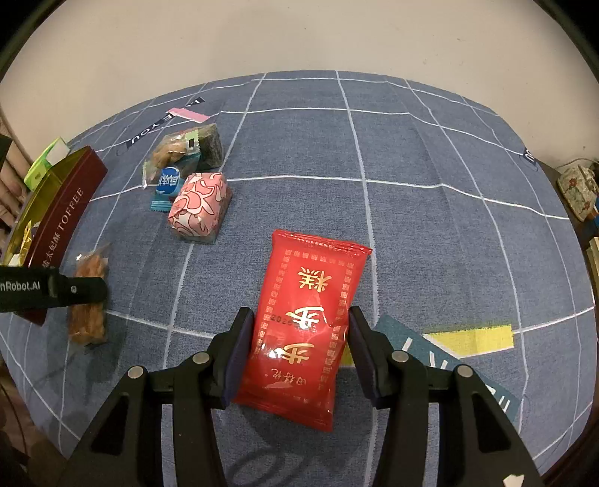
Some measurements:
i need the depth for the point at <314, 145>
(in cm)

19.9 cm from the camera.

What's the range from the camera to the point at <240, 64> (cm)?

It's roughly 30.5 cm from the lens.

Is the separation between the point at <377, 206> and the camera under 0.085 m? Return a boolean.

False

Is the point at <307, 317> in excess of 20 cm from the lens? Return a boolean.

False

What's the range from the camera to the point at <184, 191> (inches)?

Roughly 5.8 in from the viewpoint.

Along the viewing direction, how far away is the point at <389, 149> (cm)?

The point at <389, 149> sits about 19.4 cm away.

